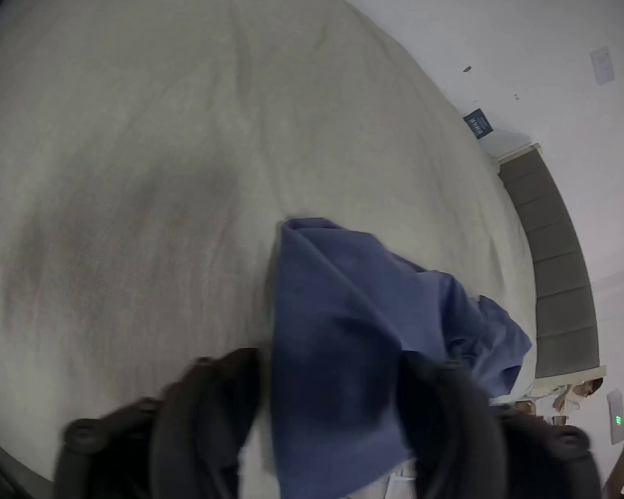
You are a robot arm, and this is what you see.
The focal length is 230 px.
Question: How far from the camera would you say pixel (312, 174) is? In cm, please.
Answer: 15 cm

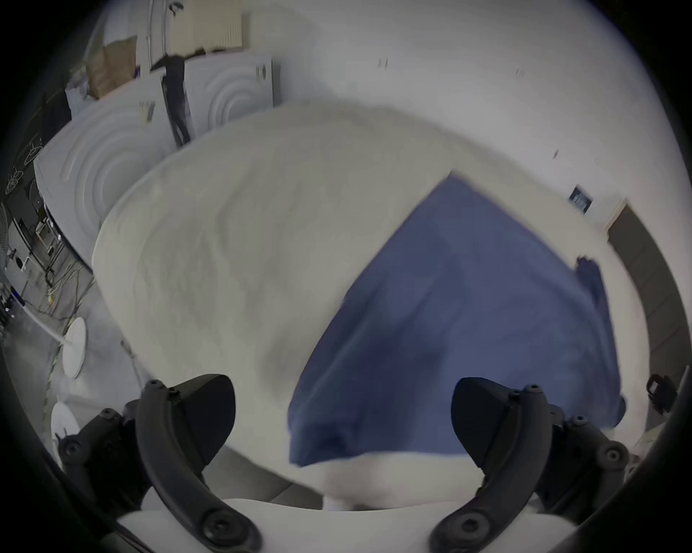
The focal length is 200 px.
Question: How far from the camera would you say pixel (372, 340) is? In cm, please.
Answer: 18 cm

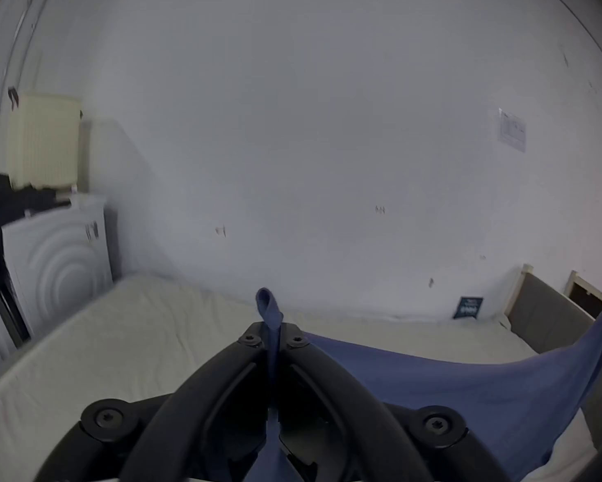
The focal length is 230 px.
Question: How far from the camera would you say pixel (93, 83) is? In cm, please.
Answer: 75 cm

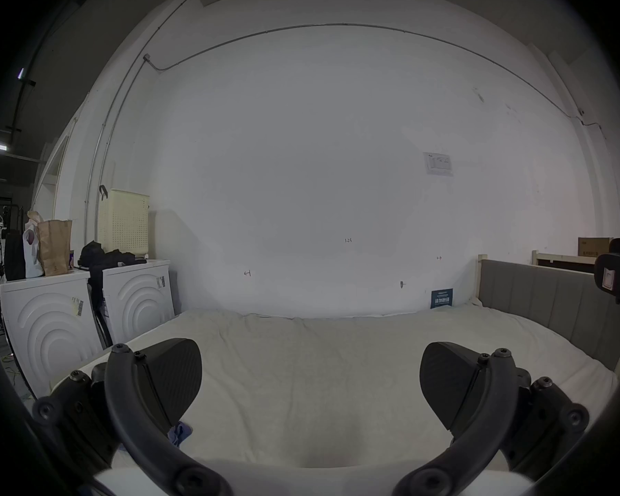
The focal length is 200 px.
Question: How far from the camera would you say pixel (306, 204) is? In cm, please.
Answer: 118 cm

